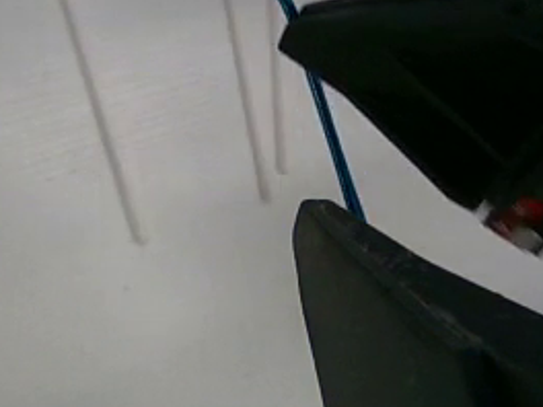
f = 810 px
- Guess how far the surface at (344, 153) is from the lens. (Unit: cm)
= 51.6
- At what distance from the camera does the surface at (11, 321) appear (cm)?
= 38.1
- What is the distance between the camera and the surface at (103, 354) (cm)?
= 41.0
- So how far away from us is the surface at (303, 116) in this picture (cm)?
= 50.3
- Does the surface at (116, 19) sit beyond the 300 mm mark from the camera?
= Yes.
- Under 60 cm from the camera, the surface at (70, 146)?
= Yes.
